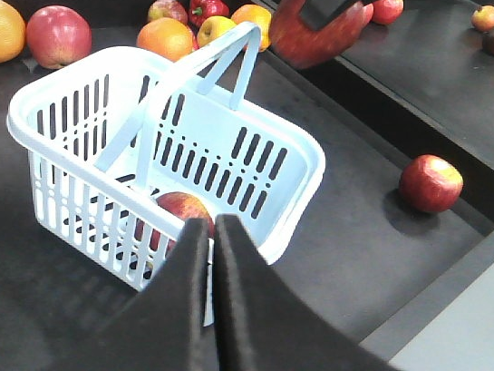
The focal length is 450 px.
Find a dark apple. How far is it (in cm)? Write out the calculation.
Pixel: (431, 182)
Opposite edges: (415, 207), (445, 161)
Apparent size = sqrt((445 - 415)**2 + (207 - 161)**2) = 55 px
Physical size ~ 7.6 cm
Depth = focal length * physical size / apparent size = 450 * 7.6 / 55 = 62.2 cm
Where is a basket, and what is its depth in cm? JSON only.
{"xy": [124, 126], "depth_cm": 32.5}
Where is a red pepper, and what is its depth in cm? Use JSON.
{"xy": [205, 5], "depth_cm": 88.4}
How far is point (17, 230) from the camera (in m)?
0.460
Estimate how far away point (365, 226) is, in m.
0.591
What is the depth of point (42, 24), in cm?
64.1
